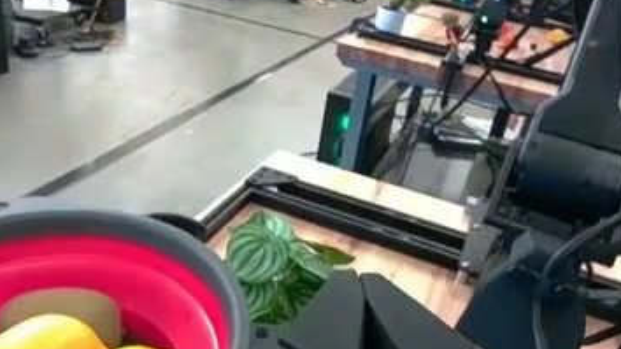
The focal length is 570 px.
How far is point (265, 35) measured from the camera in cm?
496.4

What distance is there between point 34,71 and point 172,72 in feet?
2.76

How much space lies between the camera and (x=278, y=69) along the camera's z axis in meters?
4.22

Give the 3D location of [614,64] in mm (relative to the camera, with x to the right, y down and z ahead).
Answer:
(202, -73, 380)

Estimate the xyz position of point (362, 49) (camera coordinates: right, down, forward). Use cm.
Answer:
(15.9, -38.2, 178.4)

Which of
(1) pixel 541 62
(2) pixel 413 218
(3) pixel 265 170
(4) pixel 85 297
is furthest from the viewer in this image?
(1) pixel 541 62

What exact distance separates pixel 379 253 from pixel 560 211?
414mm

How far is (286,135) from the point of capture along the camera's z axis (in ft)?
10.40

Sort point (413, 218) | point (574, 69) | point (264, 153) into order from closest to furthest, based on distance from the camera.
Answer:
point (574, 69), point (413, 218), point (264, 153)

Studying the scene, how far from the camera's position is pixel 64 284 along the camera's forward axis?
0.34 m

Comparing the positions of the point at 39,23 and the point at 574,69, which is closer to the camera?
the point at 574,69

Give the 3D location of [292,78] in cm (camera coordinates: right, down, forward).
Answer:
(-13.1, -67.3, 405.9)

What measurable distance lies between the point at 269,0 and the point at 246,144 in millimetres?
3194

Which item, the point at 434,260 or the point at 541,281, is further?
the point at 434,260

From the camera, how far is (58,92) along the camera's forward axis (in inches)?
128.87

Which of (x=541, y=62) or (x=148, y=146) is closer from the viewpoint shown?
(x=541, y=62)

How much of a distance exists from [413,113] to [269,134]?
792 millimetres

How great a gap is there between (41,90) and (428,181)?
7.346 feet

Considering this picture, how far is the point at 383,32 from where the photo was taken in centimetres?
189.8

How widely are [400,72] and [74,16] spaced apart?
3207 millimetres

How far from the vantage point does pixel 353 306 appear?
3.51 inches

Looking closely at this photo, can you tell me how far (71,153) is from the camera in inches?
104.14

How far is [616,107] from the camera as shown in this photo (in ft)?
1.19
